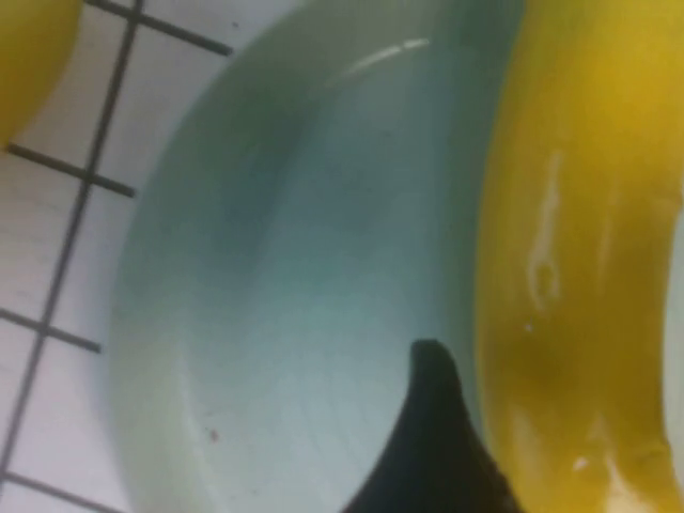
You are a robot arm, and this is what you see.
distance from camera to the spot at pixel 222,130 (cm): 15
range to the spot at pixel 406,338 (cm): 16
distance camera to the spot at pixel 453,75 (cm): 15
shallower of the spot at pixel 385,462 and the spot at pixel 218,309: spot at pixel 385,462
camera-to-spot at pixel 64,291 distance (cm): 16
